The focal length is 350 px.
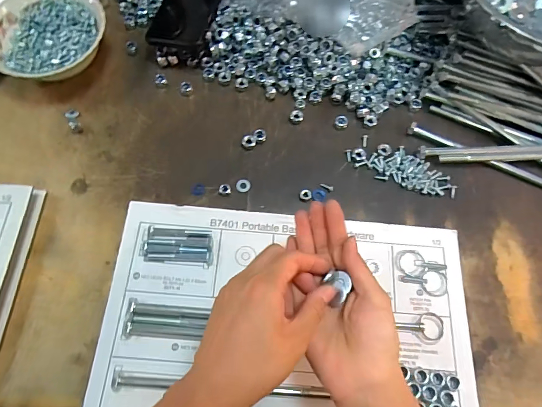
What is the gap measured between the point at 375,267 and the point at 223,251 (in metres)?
0.171

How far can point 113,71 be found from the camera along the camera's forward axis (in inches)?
19.11

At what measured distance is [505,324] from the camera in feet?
1.256

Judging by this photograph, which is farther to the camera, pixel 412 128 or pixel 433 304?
pixel 412 128

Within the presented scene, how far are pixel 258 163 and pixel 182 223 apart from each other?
0.117 meters

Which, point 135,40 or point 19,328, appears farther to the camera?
point 135,40

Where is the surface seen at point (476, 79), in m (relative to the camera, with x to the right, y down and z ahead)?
(0.265, -0.160, 0.455)

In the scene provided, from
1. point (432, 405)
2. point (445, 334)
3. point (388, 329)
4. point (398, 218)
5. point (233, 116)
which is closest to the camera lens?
point (388, 329)

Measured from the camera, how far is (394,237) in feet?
1.340

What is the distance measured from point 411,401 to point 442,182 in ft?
0.886

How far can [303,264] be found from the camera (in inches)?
11.30

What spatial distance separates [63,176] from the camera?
1.385ft

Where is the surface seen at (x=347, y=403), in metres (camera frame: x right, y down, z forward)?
(0.055, 0.143, 0.253)

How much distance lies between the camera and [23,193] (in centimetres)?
38.7

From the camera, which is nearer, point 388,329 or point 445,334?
point 388,329

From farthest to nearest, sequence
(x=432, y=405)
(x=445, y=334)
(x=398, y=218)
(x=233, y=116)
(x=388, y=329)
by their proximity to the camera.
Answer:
(x=233, y=116) > (x=398, y=218) > (x=445, y=334) > (x=432, y=405) > (x=388, y=329)

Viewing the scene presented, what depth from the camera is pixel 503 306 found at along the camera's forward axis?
391 mm

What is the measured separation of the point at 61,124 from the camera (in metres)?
0.451

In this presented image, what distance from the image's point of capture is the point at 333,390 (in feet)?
0.847

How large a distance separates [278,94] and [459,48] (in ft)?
0.804

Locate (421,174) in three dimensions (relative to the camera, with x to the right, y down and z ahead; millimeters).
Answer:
(186, -36, 437)

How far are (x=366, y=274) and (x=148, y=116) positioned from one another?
0.339 m

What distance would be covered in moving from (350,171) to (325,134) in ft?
0.201
